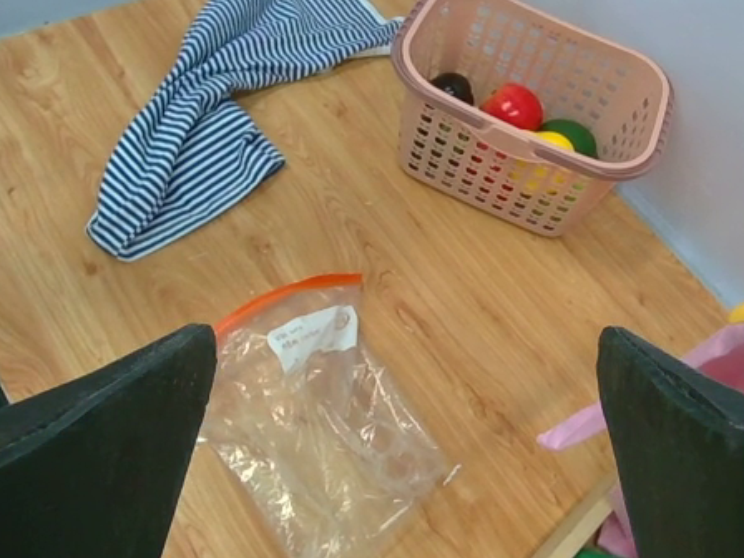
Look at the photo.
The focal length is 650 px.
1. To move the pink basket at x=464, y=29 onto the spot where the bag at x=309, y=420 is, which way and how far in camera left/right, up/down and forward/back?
Left 6 inches / down 17 inches / back 7 inches
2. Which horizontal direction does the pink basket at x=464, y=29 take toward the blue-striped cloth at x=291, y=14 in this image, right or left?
Left
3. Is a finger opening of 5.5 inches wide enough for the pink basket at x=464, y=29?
No
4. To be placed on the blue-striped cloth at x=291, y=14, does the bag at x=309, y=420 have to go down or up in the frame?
Up
